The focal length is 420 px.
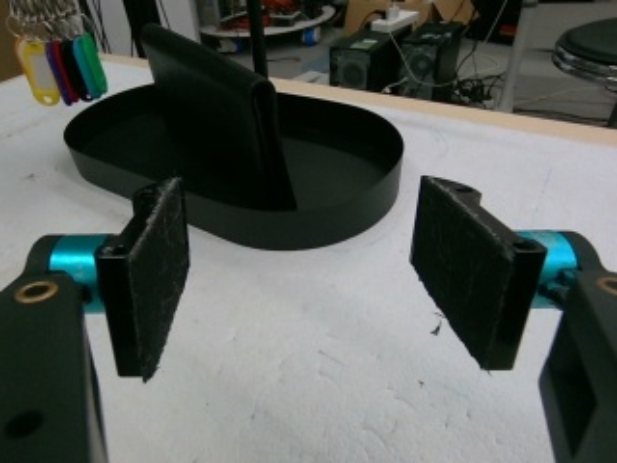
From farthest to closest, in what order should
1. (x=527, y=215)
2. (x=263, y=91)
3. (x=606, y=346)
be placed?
(x=527, y=215), (x=263, y=91), (x=606, y=346)

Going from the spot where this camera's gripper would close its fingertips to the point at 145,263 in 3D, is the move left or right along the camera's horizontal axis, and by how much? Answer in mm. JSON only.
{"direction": "left", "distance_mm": 30}

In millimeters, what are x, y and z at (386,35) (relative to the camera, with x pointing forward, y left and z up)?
(1590, -286, 729)

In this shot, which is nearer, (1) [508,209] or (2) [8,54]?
(1) [508,209]

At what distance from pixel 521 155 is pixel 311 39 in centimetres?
288.7

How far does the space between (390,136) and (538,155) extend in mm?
112

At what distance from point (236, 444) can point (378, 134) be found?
9.57 inches

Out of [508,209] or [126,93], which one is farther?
[126,93]

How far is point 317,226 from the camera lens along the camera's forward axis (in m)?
0.245

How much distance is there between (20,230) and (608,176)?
0.411m

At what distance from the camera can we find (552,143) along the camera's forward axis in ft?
1.112

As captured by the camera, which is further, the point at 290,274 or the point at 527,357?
the point at 290,274

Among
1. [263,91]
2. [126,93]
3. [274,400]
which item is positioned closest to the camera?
[274,400]

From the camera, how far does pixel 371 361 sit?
194 millimetres

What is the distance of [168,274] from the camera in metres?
0.095

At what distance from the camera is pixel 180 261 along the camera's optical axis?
4.27 inches

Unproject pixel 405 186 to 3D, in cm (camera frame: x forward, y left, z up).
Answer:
(30.3, -6.7, 3.2)

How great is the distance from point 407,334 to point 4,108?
21.20 inches

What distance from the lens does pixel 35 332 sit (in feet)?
0.193

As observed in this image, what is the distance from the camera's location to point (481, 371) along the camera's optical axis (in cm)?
18.9

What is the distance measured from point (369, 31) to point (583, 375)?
5.830ft

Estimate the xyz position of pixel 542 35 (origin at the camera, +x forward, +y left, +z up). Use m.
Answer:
(1.540, -0.812, 0.684)

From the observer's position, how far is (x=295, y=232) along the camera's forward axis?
0.246 meters

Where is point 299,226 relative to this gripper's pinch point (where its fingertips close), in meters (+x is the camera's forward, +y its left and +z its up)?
(0.130, 0.003, 0.009)

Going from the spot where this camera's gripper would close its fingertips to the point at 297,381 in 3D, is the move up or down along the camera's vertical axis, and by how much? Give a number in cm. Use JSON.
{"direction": "down", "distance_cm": 6.0}

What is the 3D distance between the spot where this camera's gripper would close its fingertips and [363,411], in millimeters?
96

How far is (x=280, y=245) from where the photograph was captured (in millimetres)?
253
